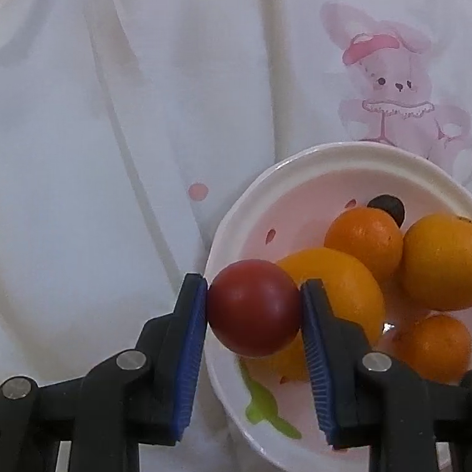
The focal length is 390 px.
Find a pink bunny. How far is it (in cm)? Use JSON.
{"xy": [397, 112], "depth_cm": 25.3}
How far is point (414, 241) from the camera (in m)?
0.193
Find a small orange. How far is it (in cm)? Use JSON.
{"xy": [366, 234], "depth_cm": 18.9}
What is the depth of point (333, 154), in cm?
21.9
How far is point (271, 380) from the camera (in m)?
0.179
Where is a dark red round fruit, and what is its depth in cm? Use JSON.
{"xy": [254, 302], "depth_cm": 11.2}
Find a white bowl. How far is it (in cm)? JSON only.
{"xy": [286, 211], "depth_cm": 21.2}
